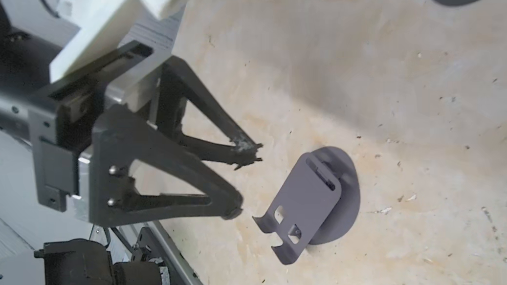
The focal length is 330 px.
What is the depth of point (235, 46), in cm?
41.4
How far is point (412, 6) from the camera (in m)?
0.259
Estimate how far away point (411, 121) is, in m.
0.250
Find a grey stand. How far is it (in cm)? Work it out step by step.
Pixel: (316, 202)
Endpoints: (263, 231), (356, 174)
Span in the image = sqrt((356 - 263)^2 + (231 - 174)^2) = 109 px
Actual span: about 10.0 cm
Distance from the camera = focal length * actual span / span in the image = 330 * 10.0 / 109 = 30.3 cm
